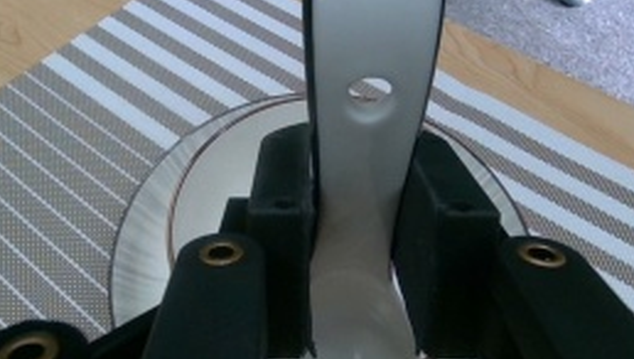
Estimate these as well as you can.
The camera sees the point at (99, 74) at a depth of 12.7 inches.
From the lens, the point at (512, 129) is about 12.4 inches away.
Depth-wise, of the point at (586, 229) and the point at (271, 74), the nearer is the point at (586, 229).
